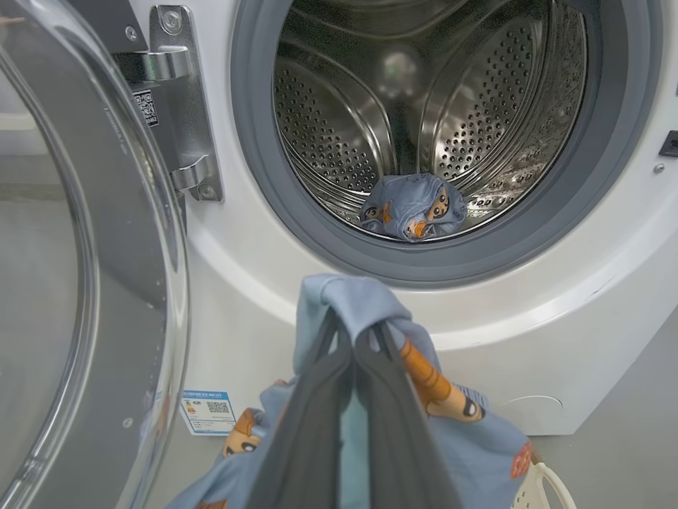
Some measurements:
Where in the image do you see the steel drum, and how far from the camera (in cm)? Answer in JSON.
Answer: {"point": [420, 92], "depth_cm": 53}
Locate the door hinge with one point. Answer in JSON.
Answer: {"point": [183, 106]}
